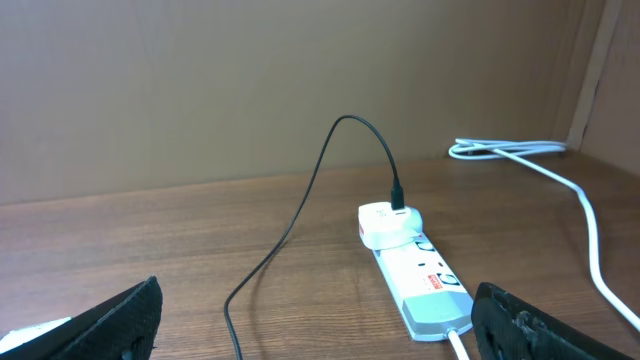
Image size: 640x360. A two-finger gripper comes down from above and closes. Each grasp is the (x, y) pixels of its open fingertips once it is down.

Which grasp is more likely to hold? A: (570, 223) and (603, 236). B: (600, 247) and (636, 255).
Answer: A

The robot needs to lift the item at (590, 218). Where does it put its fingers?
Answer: [[570, 221], [599, 226]]

